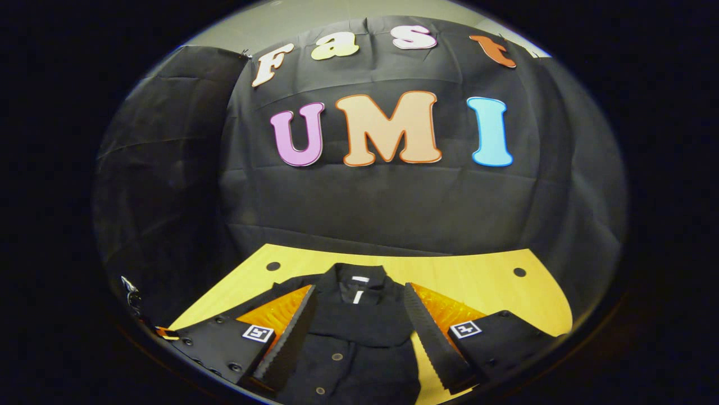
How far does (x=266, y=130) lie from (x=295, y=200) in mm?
412

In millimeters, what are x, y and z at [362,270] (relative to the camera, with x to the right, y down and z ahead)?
(20, 164, 512)

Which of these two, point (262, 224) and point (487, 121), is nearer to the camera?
point (487, 121)

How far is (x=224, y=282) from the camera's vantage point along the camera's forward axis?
44.6 cm

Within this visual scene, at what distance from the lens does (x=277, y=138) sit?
27.32 inches

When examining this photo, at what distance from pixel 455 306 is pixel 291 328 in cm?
10.0

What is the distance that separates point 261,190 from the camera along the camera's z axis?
2.741 ft

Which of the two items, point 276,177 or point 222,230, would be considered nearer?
point 276,177

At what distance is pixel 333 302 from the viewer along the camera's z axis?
0.392 m

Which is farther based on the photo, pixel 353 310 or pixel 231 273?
pixel 231 273

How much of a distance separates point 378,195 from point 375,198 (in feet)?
0.058

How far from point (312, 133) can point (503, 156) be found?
72.2 centimetres

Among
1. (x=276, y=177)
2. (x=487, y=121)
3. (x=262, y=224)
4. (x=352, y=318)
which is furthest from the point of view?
(x=262, y=224)

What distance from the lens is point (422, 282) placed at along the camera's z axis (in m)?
0.463

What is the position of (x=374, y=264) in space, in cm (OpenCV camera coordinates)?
(6.3, 15.7, 56.9)

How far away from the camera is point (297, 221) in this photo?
0.830 meters

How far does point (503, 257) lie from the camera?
1.605 feet

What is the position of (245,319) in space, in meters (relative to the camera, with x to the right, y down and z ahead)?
(-0.067, 0.068, 0.081)

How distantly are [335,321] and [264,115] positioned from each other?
0.948m

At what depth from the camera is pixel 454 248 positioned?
2.078ft

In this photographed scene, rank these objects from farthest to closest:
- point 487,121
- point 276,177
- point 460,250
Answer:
point 276,177
point 460,250
point 487,121

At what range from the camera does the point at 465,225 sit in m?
0.592

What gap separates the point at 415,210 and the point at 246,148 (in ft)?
2.871
